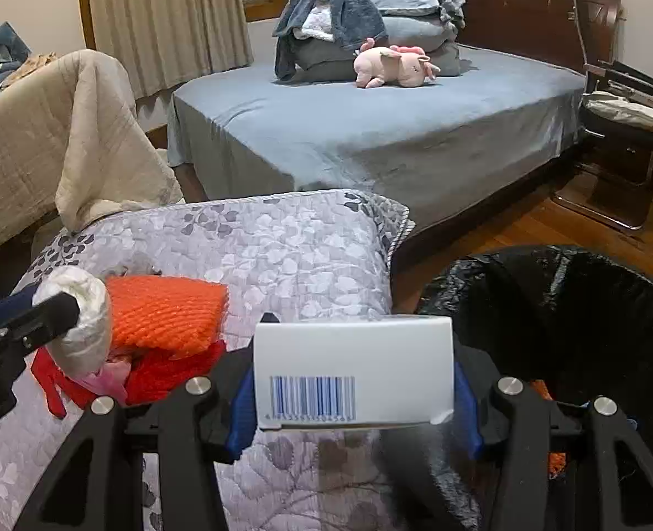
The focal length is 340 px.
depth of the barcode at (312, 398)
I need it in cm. 8.9 cm.
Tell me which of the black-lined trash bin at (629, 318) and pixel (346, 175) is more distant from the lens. Pixel (346, 175).
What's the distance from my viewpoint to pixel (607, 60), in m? 1.174 m.
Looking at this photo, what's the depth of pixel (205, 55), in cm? 203.6 cm.
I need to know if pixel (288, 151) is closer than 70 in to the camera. Yes.
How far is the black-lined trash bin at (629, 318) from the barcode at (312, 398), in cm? 36.4 cm.
